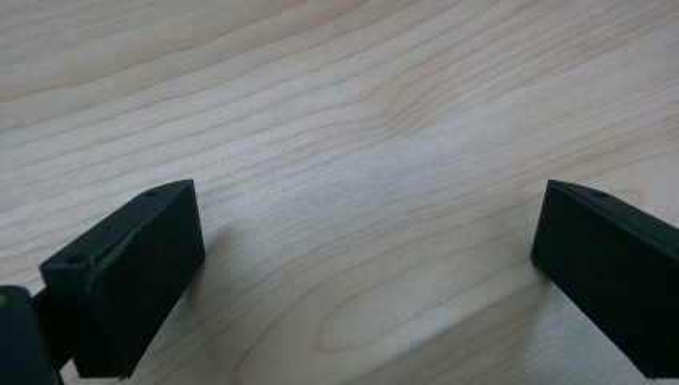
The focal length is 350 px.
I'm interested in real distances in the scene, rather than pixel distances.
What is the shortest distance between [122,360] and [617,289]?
94 mm

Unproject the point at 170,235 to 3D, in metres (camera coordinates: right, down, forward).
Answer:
(-0.037, 0.009, 0.075)

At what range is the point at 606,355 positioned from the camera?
95 millimetres

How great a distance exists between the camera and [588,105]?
0.132m

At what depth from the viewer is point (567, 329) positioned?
9.8cm

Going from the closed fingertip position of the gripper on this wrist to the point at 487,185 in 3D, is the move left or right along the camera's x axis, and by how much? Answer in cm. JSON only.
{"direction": "right", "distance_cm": 4.0}

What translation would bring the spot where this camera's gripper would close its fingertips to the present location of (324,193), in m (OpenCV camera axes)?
(-0.015, -0.007, 0.002)

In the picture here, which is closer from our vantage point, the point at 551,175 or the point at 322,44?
the point at 551,175

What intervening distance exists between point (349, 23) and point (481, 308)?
122mm

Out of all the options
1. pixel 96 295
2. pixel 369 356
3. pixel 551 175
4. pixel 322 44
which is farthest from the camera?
pixel 322 44

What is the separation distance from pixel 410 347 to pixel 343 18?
13.1cm

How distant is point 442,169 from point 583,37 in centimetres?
9.4

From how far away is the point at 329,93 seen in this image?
132 millimetres

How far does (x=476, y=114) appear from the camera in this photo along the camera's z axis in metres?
0.129

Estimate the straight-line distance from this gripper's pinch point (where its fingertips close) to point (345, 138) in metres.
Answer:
0.030

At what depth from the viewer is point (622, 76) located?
0.138 meters

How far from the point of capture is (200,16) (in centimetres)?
14.9

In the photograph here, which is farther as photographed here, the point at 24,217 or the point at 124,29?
the point at 124,29

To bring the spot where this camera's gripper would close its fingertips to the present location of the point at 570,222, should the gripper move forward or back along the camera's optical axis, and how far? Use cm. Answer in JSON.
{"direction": "back", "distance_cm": 3.5}

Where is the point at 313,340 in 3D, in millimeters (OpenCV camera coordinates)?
(-7, 41, 97)

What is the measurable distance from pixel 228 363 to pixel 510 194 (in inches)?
3.96

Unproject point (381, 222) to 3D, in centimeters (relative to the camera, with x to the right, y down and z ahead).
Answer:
(1.3, 0.9, 11.1)

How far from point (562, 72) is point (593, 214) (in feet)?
0.302

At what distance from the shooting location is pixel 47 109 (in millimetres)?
128

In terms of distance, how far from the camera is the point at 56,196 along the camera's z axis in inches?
4.49

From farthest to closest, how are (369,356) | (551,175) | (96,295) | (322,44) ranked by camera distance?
(322,44) → (551,175) → (369,356) → (96,295)

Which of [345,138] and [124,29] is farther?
[124,29]
